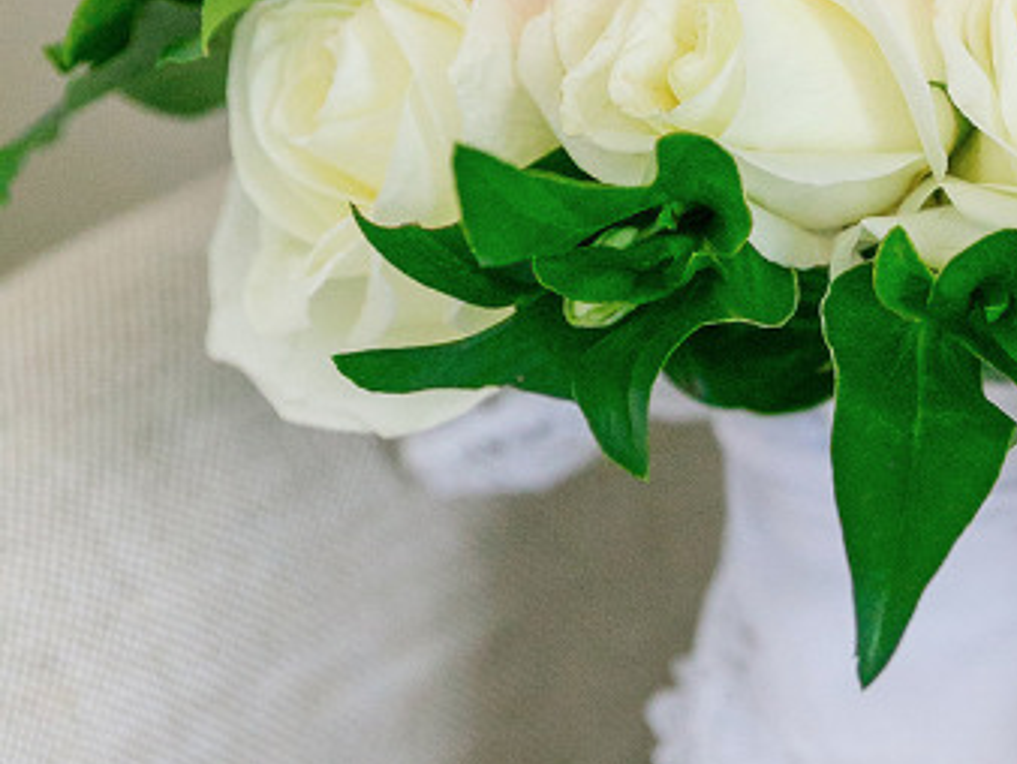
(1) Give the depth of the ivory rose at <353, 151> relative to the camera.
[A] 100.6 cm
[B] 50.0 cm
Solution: B
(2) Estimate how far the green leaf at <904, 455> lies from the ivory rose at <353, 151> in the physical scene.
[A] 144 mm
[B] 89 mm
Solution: B
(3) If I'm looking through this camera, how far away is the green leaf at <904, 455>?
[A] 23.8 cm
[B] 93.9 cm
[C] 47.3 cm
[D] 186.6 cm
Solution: C
